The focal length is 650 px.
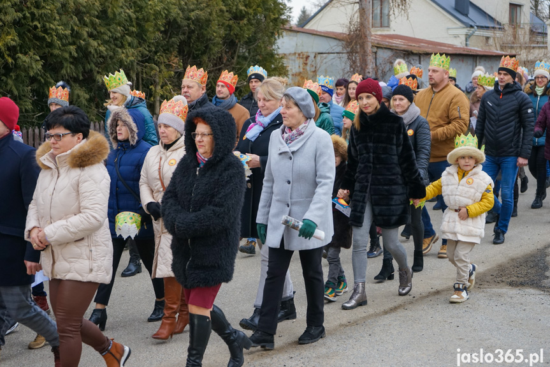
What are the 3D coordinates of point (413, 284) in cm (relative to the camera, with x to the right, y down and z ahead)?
(151, 109, 705)

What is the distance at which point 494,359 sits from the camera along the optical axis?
16.0 ft

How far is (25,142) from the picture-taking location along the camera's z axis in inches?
400

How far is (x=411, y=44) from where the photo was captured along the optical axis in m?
29.5

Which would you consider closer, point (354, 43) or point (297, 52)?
point (354, 43)

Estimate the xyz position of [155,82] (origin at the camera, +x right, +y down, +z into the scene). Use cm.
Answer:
(-248, -211, 1352)

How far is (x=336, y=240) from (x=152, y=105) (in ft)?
28.6

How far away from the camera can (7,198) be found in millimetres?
4684

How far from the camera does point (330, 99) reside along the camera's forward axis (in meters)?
9.82

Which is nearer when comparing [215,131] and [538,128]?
[215,131]

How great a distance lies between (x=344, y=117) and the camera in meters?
8.42

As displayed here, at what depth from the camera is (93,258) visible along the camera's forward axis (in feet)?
14.5

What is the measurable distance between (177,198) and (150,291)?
282cm

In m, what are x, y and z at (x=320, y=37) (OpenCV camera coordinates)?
(1.93, -6.13, 27.30)

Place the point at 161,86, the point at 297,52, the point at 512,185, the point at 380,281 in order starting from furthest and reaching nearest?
the point at 297,52
the point at 161,86
the point at 512,185
the point at 380,281

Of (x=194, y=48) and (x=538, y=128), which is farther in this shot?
(x=194, y=48)

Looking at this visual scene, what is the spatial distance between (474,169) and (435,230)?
11.2 feet

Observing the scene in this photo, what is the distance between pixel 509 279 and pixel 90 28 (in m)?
7.47

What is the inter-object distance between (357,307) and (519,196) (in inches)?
304

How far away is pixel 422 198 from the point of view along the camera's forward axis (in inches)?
256

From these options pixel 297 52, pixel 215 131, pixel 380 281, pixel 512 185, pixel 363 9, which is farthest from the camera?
pixel 297 52

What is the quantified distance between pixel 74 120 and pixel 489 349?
355 centimetres

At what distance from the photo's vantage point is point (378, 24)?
40062 millimetres
